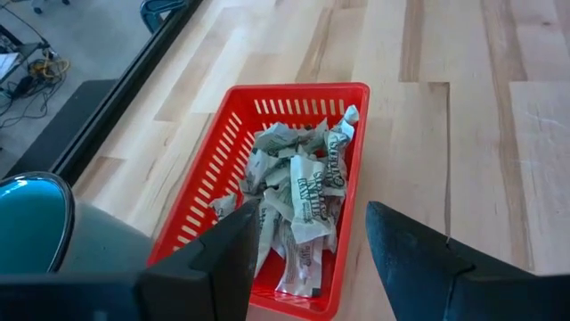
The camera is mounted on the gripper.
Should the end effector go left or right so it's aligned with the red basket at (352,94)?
Right.
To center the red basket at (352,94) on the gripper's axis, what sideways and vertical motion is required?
Right by 3.6 cm and up by 3.2 cm.
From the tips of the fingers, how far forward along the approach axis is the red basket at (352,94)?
Approximately 11.3 cm.
